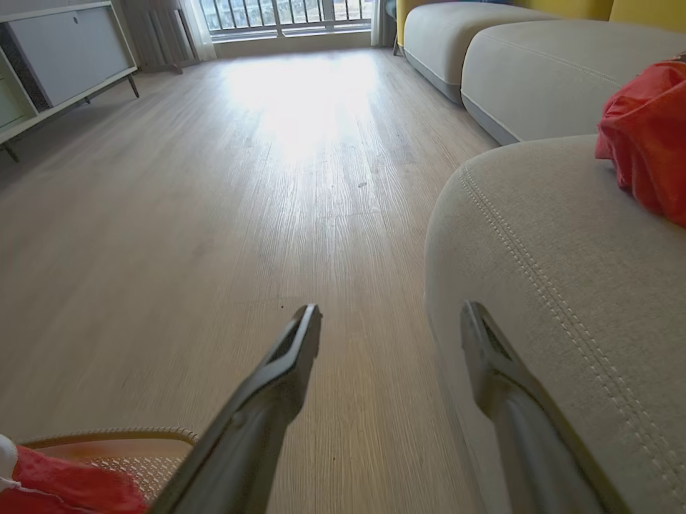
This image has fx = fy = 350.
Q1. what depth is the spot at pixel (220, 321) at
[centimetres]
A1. 73 centimetres

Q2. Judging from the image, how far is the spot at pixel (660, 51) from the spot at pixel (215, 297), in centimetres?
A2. 112 centimetres

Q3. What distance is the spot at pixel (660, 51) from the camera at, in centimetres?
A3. 68 centimetres

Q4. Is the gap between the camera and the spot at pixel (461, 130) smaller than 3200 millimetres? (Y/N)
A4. Y

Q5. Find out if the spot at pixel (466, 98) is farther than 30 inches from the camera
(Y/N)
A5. Y

